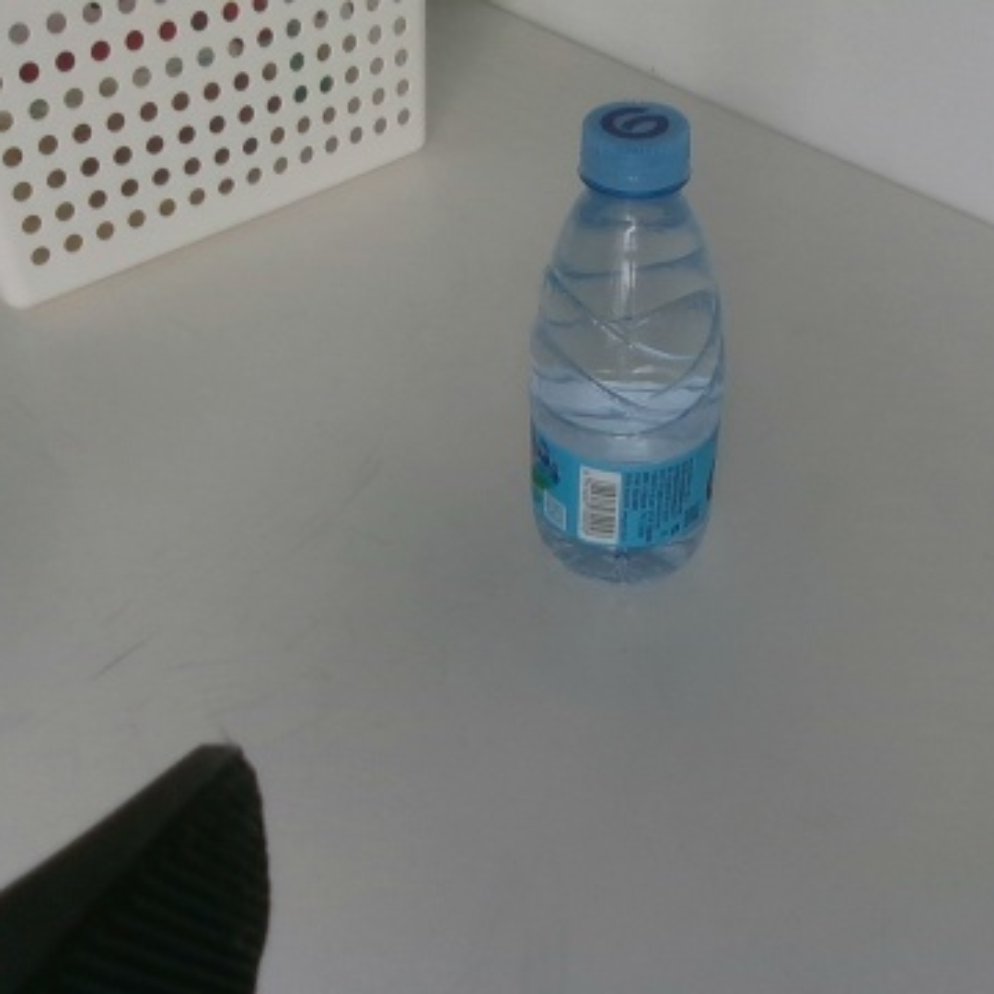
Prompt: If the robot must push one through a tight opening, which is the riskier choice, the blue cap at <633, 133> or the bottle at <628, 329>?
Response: The bottle.

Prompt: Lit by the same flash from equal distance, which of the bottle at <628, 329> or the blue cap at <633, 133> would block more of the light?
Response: The bottle.

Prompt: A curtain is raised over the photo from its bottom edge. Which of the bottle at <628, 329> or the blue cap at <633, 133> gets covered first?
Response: The bottle.

